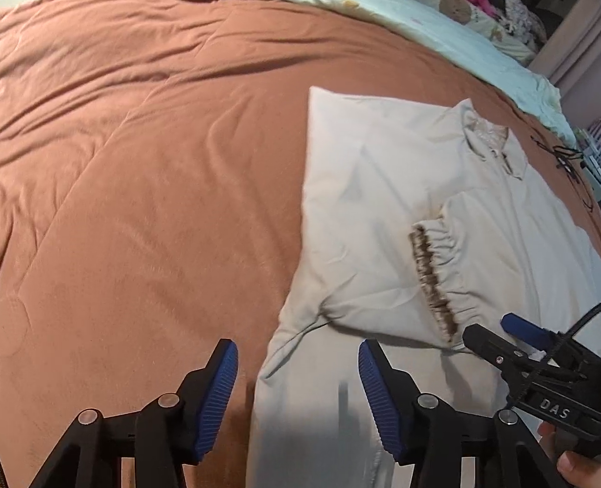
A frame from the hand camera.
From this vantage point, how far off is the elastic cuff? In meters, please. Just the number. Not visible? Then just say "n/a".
0.231

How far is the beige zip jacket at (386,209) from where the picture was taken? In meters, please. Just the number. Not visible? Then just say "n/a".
0.258

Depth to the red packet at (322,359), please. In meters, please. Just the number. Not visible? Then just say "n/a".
n/a

